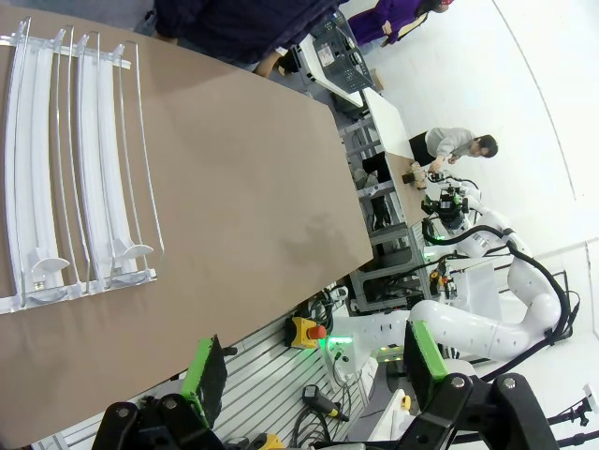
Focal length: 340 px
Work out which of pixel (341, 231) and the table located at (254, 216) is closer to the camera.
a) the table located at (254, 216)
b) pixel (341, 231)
a)
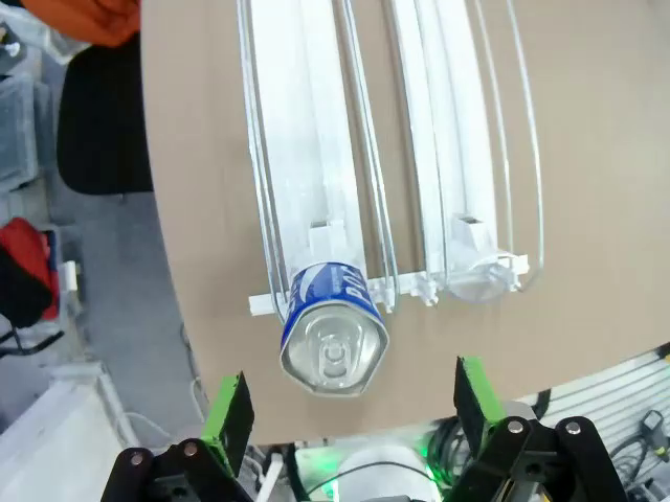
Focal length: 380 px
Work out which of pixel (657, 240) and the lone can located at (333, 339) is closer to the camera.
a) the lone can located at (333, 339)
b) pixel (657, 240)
a)
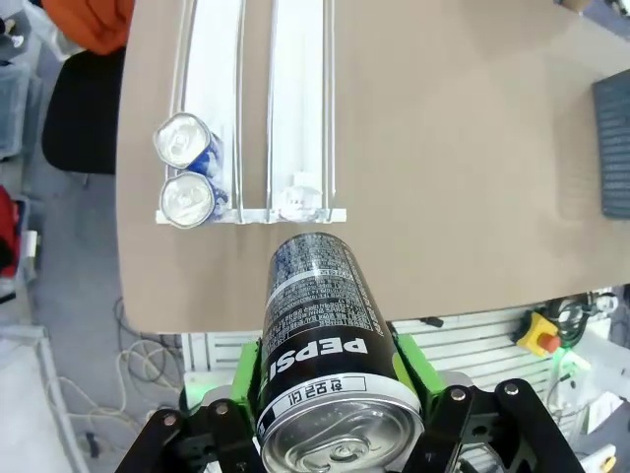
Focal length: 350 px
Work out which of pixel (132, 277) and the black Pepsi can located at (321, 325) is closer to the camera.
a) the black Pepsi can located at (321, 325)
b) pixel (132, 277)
a)
